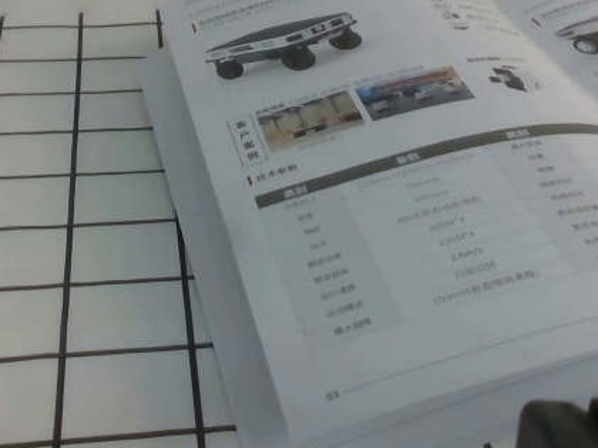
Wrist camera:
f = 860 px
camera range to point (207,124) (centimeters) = 39.6
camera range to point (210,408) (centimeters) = 31.1
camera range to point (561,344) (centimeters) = 27.4
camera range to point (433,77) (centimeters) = 39.1
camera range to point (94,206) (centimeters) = 40.1
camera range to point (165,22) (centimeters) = 47.5
